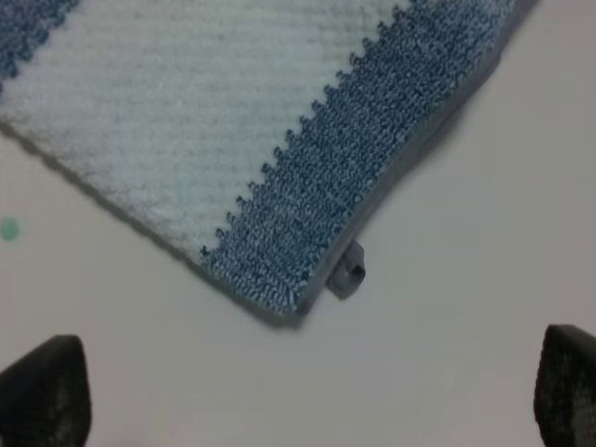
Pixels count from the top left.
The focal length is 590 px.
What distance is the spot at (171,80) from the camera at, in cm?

22.6 cm

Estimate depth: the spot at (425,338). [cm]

29.0 cm

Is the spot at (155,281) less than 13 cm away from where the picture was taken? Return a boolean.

false

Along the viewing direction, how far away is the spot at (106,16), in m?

0.217 m

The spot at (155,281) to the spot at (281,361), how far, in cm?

6.7 cm

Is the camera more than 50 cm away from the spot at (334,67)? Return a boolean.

false

